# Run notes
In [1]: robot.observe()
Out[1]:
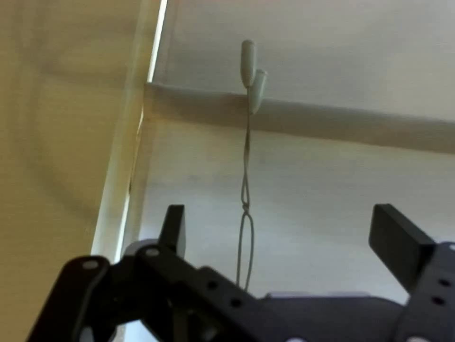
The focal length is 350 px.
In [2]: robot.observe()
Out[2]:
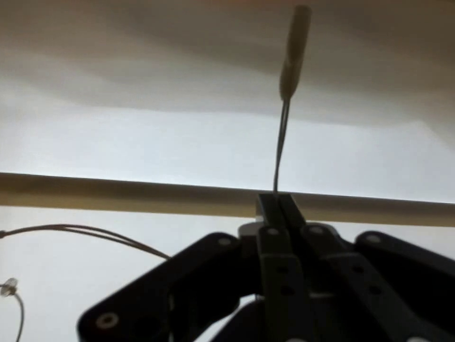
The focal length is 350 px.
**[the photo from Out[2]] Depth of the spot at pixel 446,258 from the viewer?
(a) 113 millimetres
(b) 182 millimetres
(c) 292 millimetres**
(a)

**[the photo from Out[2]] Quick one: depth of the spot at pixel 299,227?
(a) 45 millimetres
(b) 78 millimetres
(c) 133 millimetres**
(c)

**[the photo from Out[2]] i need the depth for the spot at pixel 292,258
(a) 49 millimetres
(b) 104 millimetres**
(b)

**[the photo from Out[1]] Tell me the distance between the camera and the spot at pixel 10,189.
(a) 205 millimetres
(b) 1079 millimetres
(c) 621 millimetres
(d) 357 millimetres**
(a)

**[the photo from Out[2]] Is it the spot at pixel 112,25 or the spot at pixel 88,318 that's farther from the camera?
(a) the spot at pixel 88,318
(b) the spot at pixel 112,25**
(b)

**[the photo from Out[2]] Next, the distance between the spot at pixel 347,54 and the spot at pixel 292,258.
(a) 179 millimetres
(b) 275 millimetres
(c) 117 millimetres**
(b)

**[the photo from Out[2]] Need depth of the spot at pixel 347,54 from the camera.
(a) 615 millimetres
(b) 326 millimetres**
(b)

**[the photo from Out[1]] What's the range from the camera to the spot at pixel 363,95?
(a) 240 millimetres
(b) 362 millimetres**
(a)

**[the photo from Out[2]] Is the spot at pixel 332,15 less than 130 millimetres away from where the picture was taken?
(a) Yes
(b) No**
(b)

